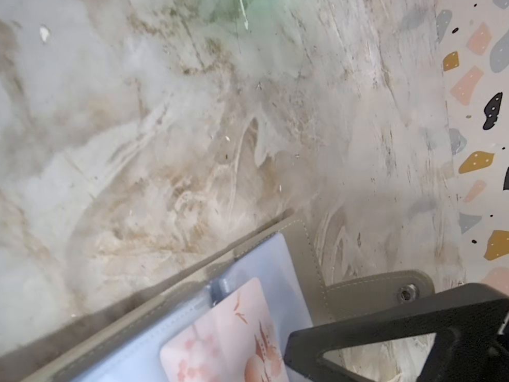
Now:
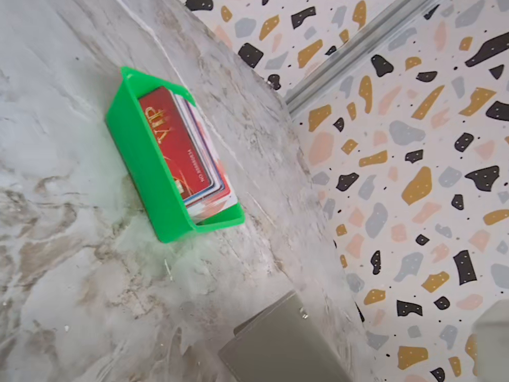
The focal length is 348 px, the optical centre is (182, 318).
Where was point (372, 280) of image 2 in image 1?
[480, 138]
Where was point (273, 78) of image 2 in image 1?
out of view
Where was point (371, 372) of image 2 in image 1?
[458, 260]
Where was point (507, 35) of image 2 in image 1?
out of view
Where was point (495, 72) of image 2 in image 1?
out of view
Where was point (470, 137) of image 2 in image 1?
out of view
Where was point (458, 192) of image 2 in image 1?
out of view
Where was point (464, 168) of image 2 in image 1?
out of view
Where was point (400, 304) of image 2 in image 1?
out of view
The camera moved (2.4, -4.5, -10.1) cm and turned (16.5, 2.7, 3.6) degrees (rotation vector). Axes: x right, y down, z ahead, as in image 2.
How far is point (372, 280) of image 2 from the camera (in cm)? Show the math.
In image 1: (480, 138)
Lens distortion: small, but non-square pixels can throw off triangulation
Estimated depth ≈ 69.5 cm
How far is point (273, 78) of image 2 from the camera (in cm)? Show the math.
In image 1: out of view, so can't triangulate
Estimated depth ≈ 70.5 cm
